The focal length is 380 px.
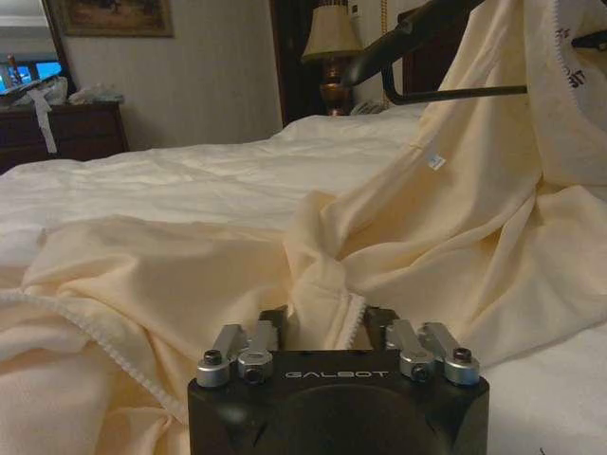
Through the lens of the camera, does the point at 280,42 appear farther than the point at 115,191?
Yes

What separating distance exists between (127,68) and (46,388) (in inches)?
141.14

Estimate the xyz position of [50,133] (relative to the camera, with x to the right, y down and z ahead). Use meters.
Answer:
(-1.716, -0.670, 2.501)

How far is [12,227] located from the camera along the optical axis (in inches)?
20.54

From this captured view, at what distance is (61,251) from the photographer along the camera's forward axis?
236mm

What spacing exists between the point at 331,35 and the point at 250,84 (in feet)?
4.77

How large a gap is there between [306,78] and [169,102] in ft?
4.45

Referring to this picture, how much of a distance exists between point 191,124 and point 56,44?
114.7 cm

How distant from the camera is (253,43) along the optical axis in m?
3.63

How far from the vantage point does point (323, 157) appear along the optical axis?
94.9 centimetres

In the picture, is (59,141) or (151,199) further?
(59,141)

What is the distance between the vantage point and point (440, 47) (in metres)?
2.08

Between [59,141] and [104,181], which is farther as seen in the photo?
[59,141]

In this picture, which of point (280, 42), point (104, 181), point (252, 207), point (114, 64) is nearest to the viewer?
point (252, 207)

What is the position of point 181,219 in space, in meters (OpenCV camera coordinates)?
(-0.174, -0.018, 0.527)

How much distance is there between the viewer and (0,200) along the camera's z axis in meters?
0.78

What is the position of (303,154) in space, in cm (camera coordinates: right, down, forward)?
(-0.6, -23.1, 111.6)

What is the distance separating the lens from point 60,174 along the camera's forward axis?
1.07 meters

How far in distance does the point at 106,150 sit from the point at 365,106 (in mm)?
1888

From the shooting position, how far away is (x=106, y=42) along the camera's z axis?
117.94 inches

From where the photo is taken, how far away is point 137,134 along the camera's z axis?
10.756 ft

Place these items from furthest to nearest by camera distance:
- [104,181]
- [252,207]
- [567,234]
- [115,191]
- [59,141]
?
[59,141] → [104,181] → [115,191] → [252,207] → [567,234]

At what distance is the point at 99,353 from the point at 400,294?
0.18 meters
